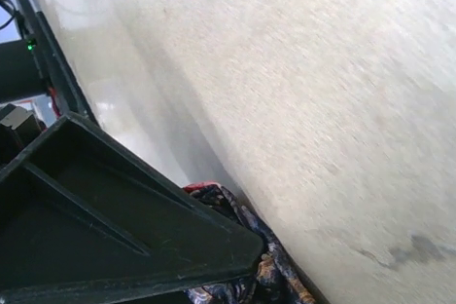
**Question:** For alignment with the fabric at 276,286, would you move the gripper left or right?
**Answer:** My answer: right.

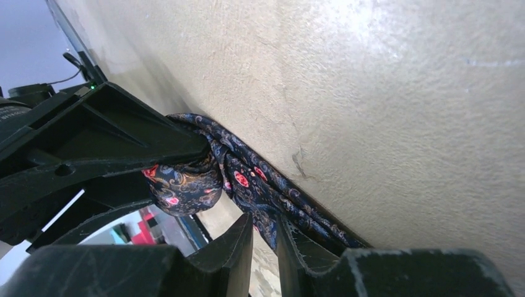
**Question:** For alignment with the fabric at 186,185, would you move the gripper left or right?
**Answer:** My answer: left.

